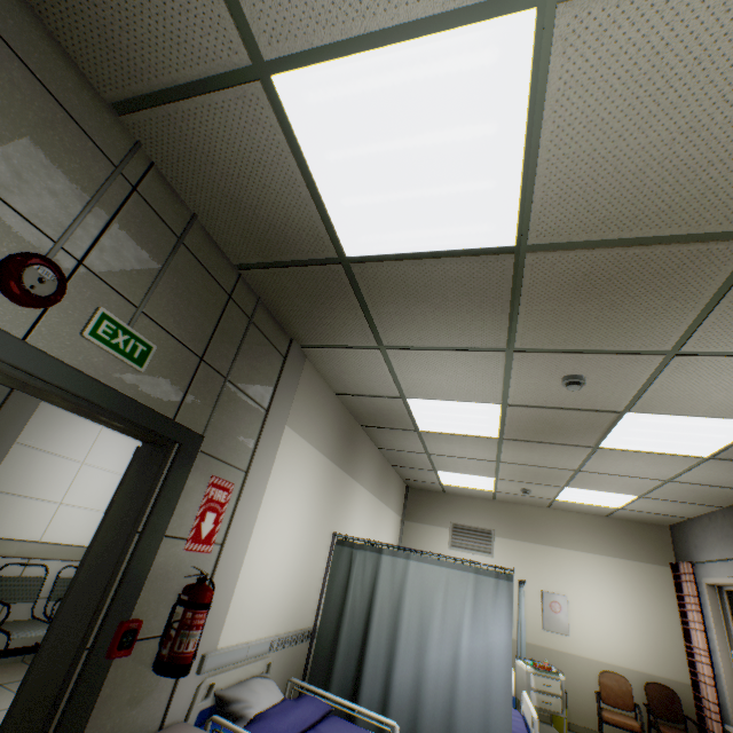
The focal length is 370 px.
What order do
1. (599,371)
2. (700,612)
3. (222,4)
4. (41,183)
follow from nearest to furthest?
(222,4), (41,183), (599,371), (700,612)

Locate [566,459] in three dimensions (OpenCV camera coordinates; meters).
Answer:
(2.52, 1.18, 4.62)

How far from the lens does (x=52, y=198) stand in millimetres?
1464

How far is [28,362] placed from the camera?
1.39 metres

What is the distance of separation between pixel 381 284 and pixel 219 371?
47.4 inches

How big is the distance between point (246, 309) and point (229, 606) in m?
2.08

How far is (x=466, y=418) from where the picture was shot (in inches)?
160

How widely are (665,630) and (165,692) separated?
25.0 feet

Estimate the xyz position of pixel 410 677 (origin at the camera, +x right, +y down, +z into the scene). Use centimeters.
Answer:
(39, 276, 326)

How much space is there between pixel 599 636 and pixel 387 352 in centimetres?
672

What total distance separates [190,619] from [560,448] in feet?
13.1

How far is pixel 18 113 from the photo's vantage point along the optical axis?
1354 millimetres

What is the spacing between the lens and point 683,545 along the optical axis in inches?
242

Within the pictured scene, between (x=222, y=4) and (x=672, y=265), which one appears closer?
(x=222, y=4)

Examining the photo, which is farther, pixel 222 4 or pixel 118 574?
pixel 118 574

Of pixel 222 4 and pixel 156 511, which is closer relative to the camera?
pixel 222 4

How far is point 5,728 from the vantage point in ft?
5.05

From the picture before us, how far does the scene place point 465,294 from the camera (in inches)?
91.0

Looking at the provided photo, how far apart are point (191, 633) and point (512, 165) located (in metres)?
2.83

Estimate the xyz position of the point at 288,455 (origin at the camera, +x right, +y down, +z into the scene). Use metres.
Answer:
(-0.70, 0.79, 3.25)

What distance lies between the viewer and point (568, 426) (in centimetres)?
374

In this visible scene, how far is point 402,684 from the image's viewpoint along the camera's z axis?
323 cm

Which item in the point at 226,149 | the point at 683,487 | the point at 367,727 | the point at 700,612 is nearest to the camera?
the point at 226,149
